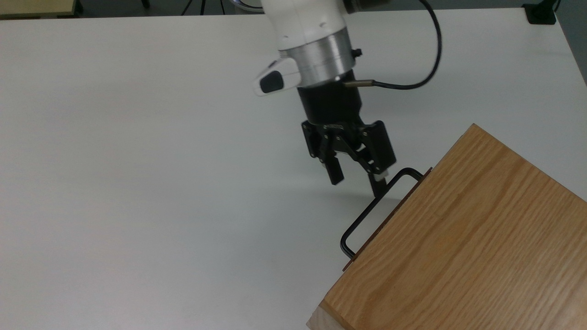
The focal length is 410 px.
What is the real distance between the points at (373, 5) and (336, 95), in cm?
14.7
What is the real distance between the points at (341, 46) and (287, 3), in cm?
7.7
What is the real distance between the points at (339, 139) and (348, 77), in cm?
7.9
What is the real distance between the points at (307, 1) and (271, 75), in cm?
9.5
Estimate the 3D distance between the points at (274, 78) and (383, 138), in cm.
15.2
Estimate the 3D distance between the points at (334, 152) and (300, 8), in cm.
22.2
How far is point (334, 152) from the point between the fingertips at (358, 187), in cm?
6.3
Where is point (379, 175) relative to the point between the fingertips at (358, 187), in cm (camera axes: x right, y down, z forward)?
1.7, -1.9, -5.9
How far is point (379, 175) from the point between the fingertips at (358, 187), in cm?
6.5
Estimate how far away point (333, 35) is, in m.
0.465
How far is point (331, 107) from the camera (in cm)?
49.8
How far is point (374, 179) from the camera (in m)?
0.528
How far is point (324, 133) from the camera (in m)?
0.550
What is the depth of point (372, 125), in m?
0.491
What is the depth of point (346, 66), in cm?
48.3
